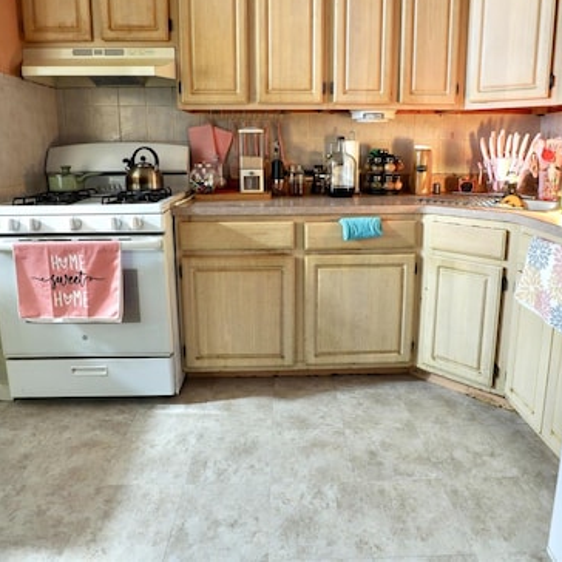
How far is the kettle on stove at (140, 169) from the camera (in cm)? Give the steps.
Edges: (142, 145), (142, 192)
Physical size ≈ 24.8 cm
Apparent size = 192 − 145 = 47 px
Focal length ≈ 470 px
Depth = focal length × physical size / apparent size = 470 × 24.8 / 47 = 248.0 cm
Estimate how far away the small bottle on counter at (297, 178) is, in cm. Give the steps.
Edges: (296, 164), (296, 196)
Physical size ≈ 18.3 cm
Apparent size = 196 − 164 = 32 px
Depth = focal length × physical size / apparent size = 470 × 18.3 / 32 = 268.8 cm
